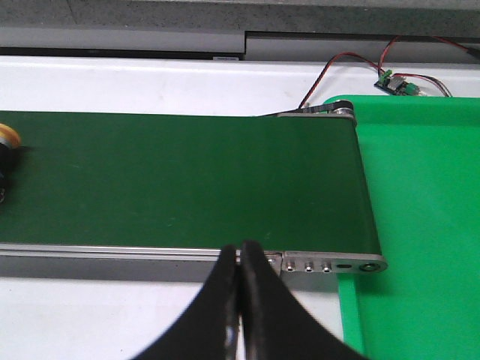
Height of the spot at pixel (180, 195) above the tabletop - 6.5 cm
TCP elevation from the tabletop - 22.0 cm
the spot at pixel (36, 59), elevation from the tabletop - 0.0 cm
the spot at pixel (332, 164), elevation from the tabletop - 6.7 cm
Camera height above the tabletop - 33.2 cm
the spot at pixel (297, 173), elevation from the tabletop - 6.6 cm
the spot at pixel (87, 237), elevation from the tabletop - 6.5 cm
